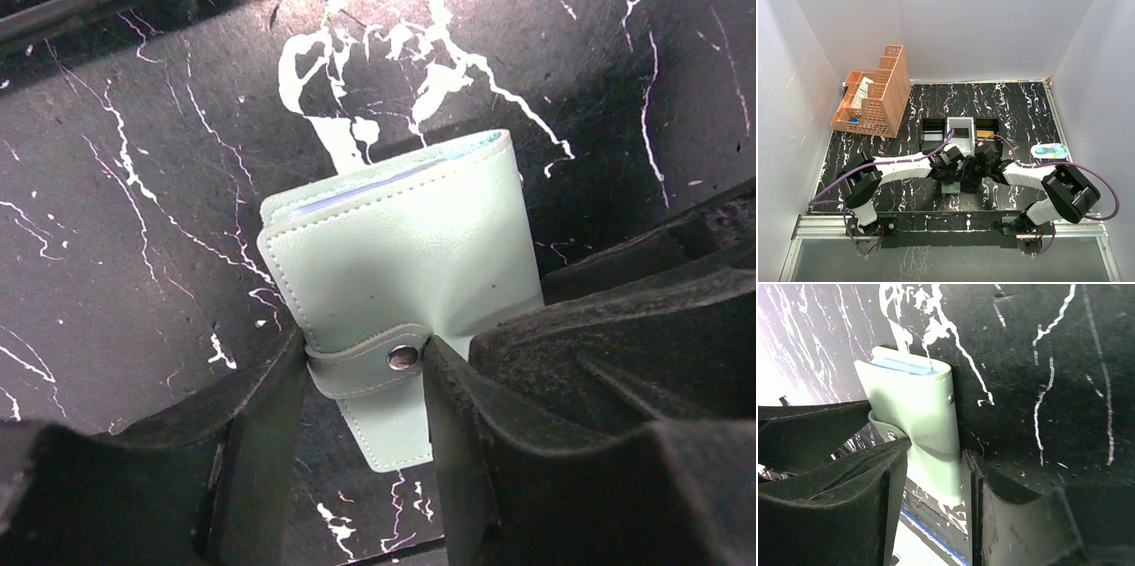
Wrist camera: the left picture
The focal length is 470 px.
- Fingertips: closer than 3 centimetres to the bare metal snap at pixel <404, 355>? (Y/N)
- Y
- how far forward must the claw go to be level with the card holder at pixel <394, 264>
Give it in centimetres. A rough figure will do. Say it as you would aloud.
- one centimetre
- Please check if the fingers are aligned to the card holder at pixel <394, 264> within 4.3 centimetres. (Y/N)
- Y
